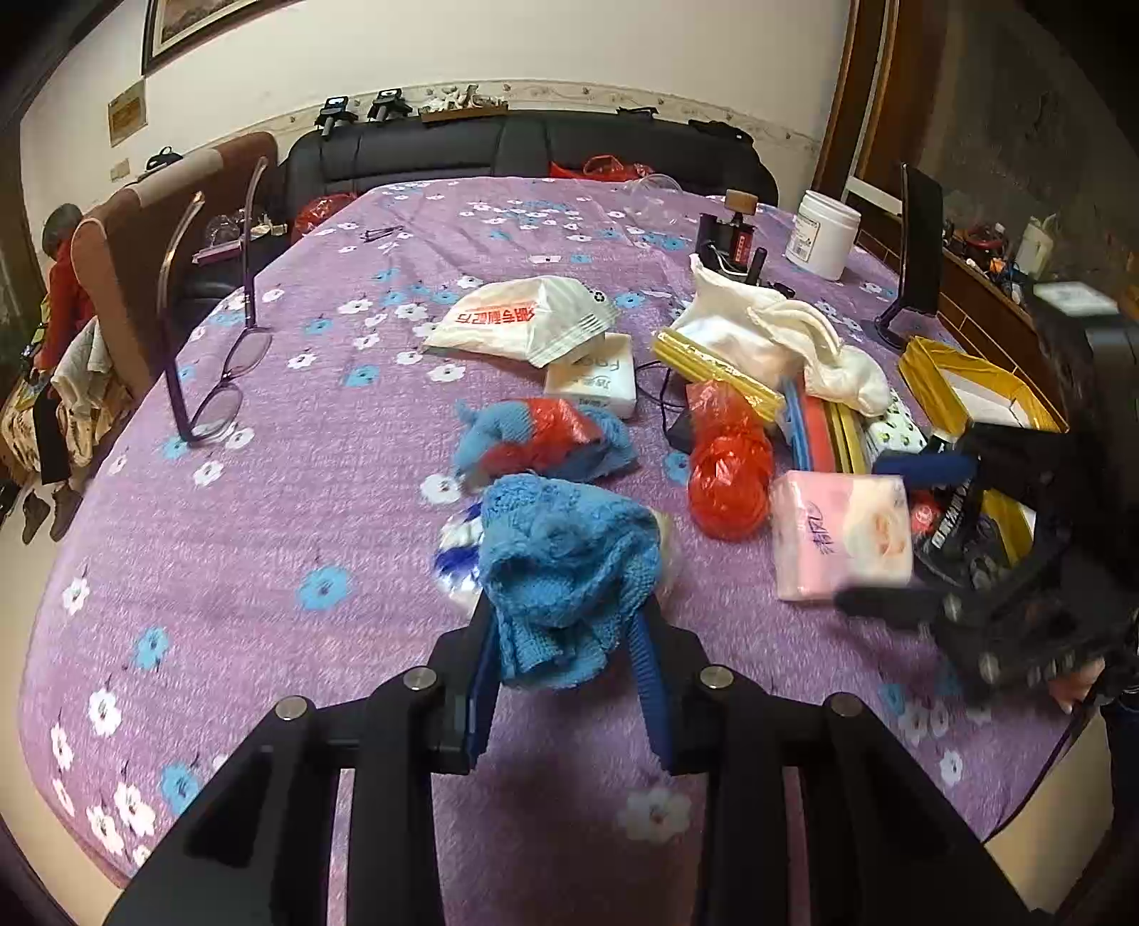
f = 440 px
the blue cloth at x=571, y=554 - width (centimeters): 4.0
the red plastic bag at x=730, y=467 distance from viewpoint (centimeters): 17.4
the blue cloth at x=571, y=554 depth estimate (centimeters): 9.4
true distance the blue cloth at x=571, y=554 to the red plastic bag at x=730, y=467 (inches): 4.2
